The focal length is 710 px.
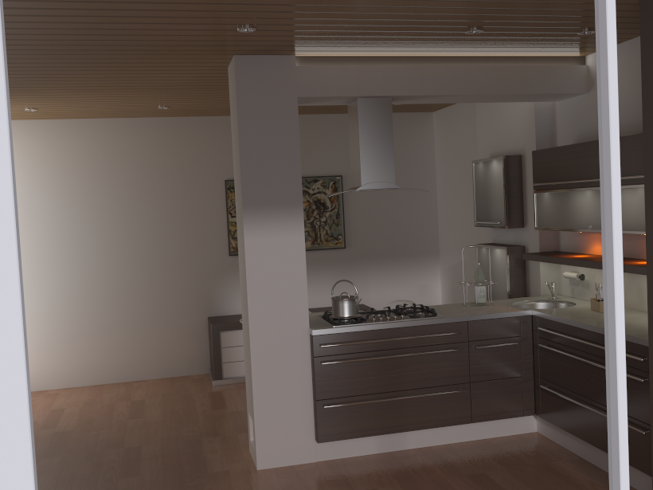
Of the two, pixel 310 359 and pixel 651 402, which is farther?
pixel 310 359

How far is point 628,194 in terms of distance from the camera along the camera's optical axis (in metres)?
4.27

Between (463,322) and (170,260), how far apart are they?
359 cm

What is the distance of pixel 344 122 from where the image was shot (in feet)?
25.3

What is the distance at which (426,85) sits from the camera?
4.81 metres

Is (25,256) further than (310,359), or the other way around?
(25,256)

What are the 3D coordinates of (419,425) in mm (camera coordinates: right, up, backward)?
(633, -1233, -4825)

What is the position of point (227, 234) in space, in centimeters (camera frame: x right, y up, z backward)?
(-105, 11, -747)

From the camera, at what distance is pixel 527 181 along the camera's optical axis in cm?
573

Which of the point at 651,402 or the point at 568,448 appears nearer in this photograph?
the point at 651,402

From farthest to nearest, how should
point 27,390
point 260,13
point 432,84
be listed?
1. point 432,84
2. point 260,13
3. point 27,390

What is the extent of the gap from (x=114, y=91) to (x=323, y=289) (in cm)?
320

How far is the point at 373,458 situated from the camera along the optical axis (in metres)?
4.76

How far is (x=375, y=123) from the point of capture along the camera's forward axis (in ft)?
15.8

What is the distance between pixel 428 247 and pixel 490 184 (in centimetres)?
206

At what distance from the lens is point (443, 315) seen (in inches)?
192

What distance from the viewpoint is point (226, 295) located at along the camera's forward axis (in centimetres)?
750

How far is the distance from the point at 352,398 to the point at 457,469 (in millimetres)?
802

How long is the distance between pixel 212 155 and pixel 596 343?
449 cm

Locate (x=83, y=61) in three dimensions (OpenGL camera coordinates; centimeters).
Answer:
(-154, 116, -448)

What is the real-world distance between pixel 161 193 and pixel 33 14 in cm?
395

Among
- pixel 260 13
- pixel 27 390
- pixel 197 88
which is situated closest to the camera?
pixel 27 390

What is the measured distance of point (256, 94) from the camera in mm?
4548
